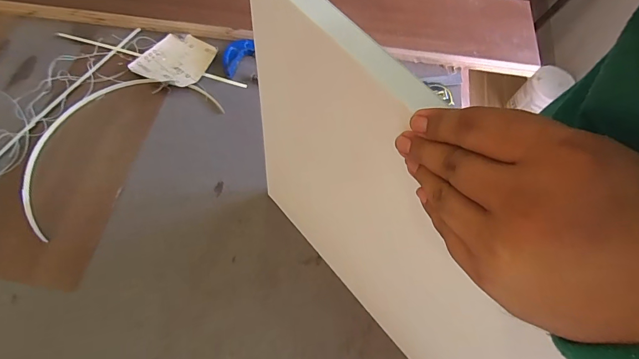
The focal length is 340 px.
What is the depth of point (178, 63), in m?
0.739
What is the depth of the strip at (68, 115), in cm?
67.0
